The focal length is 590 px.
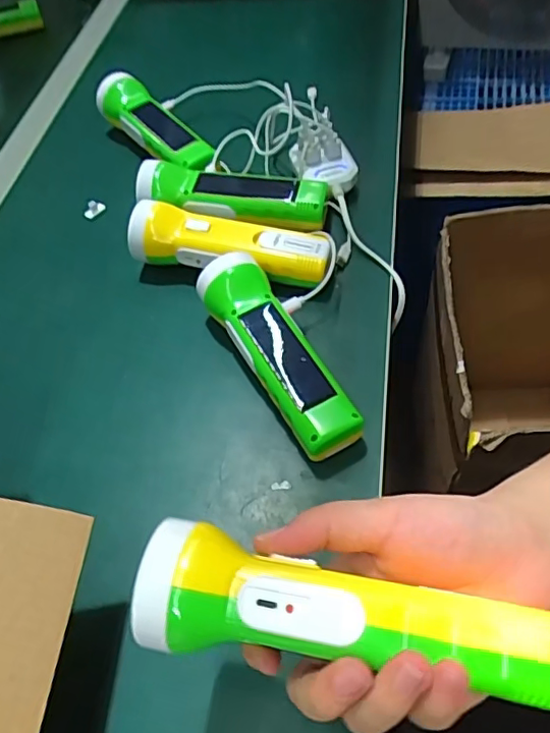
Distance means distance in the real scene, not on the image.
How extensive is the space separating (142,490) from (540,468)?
0.801 ft

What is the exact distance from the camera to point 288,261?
0.467 metres

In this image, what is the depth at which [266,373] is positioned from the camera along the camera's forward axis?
405 mm

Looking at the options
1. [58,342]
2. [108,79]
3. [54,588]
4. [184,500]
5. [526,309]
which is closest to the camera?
[54,588]

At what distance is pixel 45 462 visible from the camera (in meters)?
0.411

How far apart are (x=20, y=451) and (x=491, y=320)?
2.807ft

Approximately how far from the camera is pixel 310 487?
38.6 centimetres

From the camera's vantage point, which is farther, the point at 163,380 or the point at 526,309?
the point at 526,309

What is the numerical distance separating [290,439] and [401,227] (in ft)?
1.961

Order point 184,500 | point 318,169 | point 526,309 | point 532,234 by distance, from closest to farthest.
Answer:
point 184,500
point 318,169
point 532,234
point 526,309

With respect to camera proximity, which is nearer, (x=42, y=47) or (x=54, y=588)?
(x=54, y=588)

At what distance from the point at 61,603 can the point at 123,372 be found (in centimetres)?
20.3

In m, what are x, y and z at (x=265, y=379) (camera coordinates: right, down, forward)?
(-0.007, 0.009, 0.409)

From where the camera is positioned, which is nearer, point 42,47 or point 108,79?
point 108,79

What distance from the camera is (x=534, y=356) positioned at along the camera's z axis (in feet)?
3.717

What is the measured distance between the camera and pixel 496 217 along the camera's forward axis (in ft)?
2.818

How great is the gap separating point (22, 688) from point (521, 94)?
45.33 inches

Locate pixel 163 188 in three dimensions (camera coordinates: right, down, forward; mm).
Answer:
(-99, -158, 520)

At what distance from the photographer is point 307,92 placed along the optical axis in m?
0.641

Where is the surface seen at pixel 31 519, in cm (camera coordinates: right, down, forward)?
(-12.5, 7.9, 30.1)

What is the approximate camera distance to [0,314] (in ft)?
1.693

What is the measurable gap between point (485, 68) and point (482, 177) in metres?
0.345

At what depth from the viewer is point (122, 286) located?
512mm
